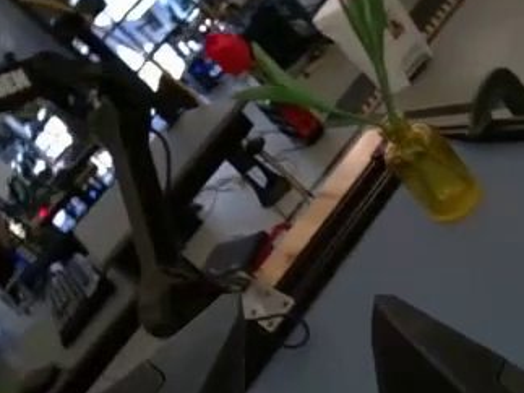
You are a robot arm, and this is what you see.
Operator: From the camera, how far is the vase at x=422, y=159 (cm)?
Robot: 54.4 cm.
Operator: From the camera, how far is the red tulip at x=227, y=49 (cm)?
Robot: 49.1 cm.
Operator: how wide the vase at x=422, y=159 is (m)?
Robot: 0.063 m.
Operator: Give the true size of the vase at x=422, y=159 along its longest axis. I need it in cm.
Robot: 12.3 cm.
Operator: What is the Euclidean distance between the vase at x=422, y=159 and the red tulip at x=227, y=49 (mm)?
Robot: 226 mm.
